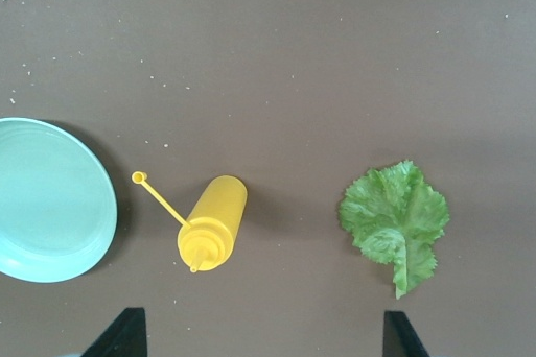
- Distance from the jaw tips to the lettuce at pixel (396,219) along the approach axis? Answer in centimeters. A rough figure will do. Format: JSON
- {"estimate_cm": 30}
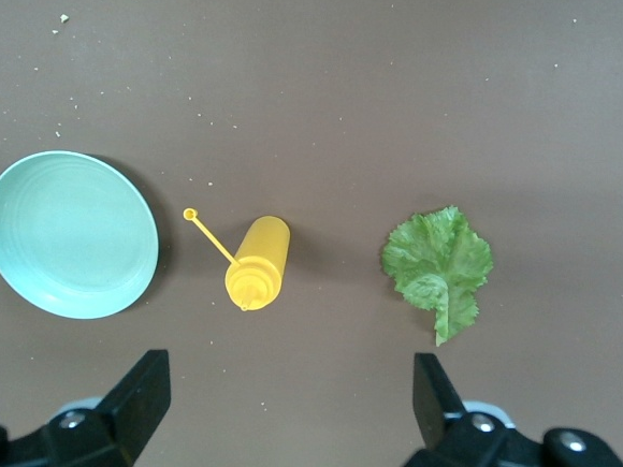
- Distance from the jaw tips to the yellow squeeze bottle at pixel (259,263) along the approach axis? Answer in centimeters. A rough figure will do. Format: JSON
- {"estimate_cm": 19}
